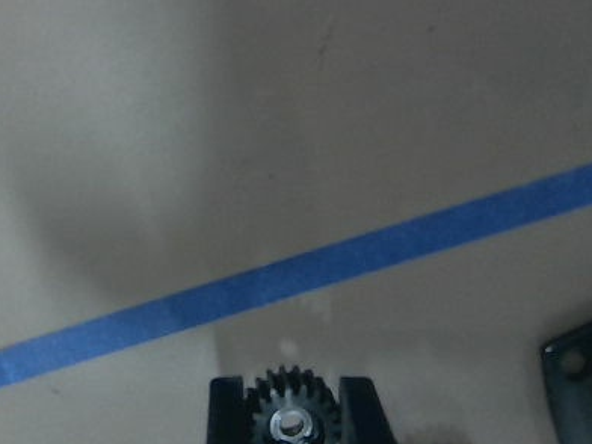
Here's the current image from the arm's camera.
How distant is the small dark toothed bearing gear at <295, 410> from the gripper fingertips? Answer in m. Digits only.
=> 0.016
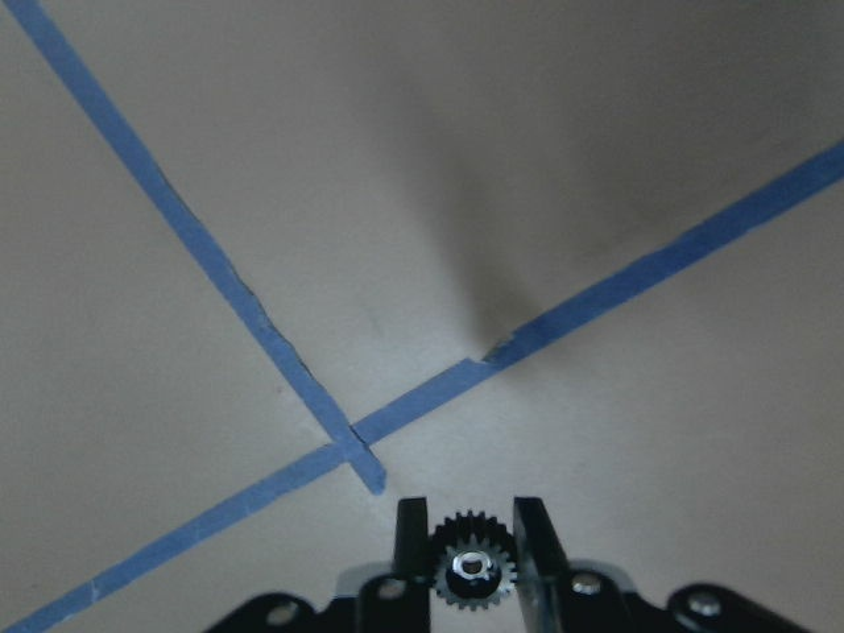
How distant is the small dark toothed bearing gear at <472, 547> from the gripper fingertips? Answer in m. Digits only.
=> 0.027
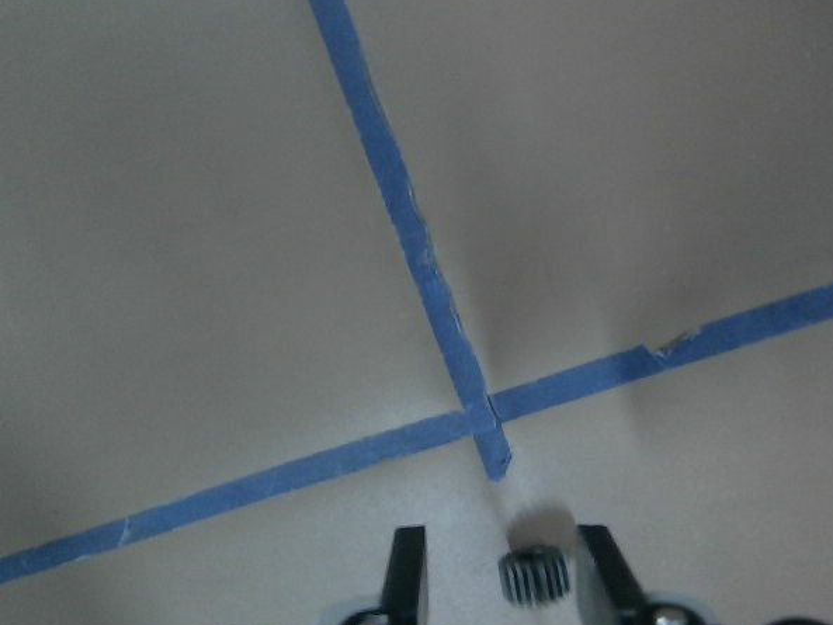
How distant is the small dark toothed bearing gear at <531, 572> from the gripper fingertips? Answer in m. Digits only.
=> 0.054
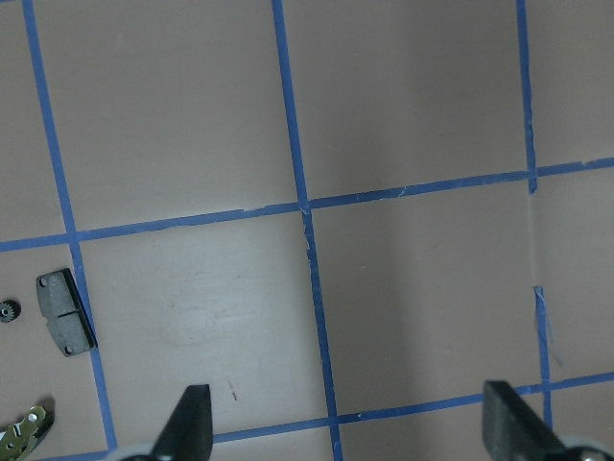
How distant is the small dark toothed bearing gear at <10, 306> from the gripper fingertips? Answer in m. Digits only.
=> 0.432
